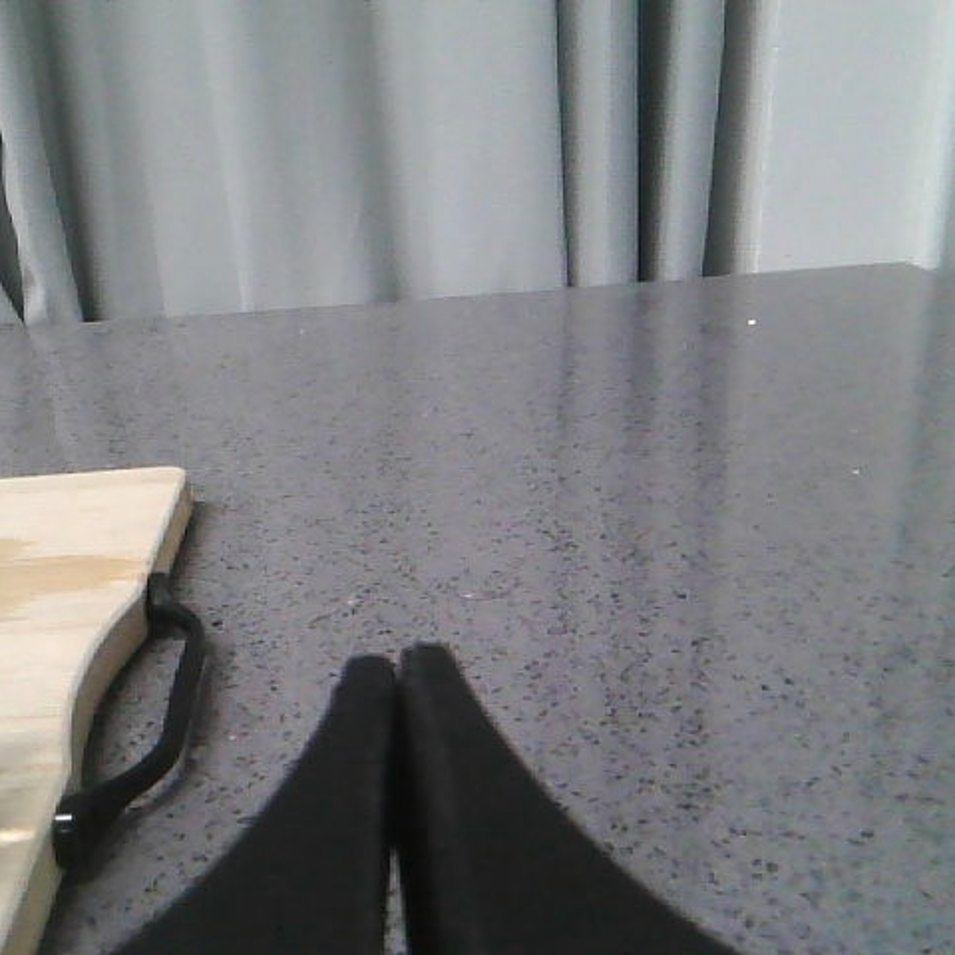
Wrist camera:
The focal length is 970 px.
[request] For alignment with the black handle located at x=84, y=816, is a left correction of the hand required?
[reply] yes
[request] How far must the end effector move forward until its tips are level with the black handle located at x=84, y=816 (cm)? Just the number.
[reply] 7.9
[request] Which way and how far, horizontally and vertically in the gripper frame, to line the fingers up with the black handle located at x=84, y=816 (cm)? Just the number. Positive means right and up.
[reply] (-7.0, -8.1)
